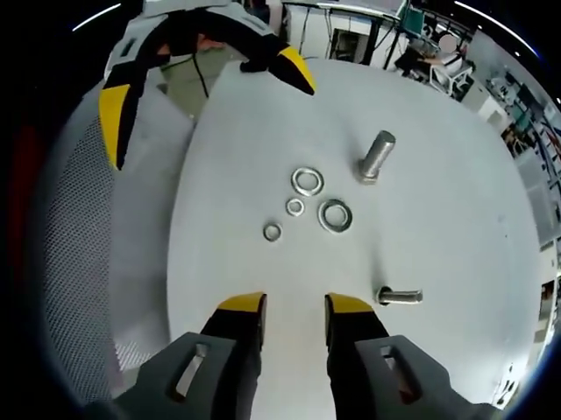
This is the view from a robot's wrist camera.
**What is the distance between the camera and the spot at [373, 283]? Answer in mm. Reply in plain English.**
From the lens, the spot at [373, 283] is about 158 mm away.

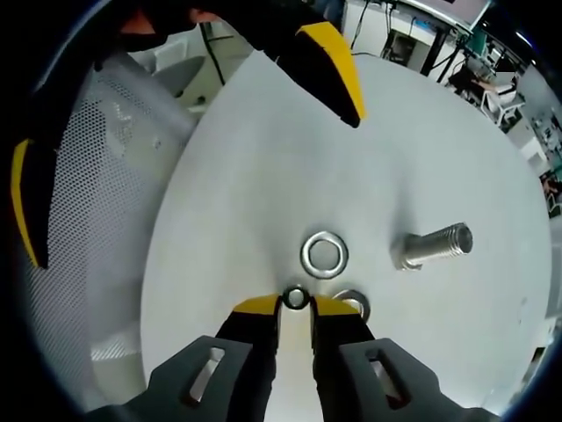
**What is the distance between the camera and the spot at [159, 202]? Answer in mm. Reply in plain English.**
From the lens, the spot at [159, 202] is about 154 mm away.

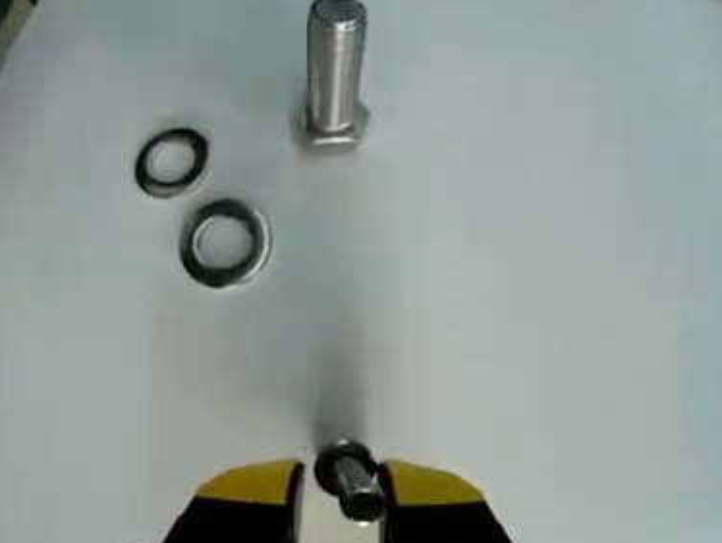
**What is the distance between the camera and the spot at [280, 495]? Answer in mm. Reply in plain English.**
From the lens, the spot at [280, 495] is about 78 mm away.

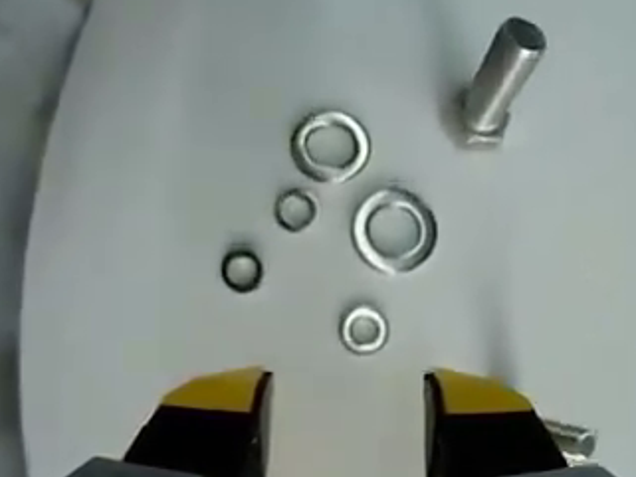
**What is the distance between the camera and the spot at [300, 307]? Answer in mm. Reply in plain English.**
From the lens, the spot at [300, 307] is about 167 mm away.

